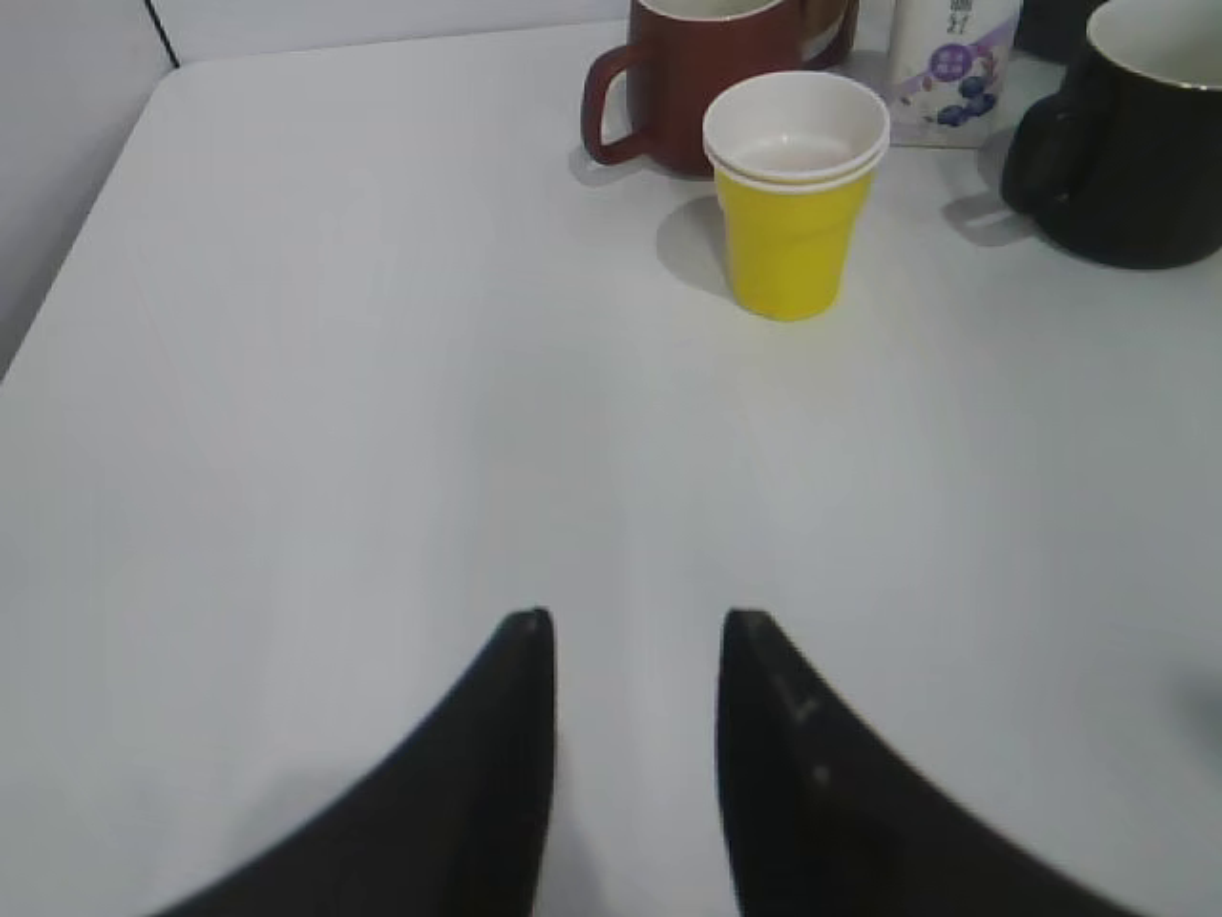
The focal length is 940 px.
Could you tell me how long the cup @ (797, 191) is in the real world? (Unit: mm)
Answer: 101 mm
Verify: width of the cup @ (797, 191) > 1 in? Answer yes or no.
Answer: yes
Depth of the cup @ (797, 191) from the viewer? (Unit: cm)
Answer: 34.9 cm
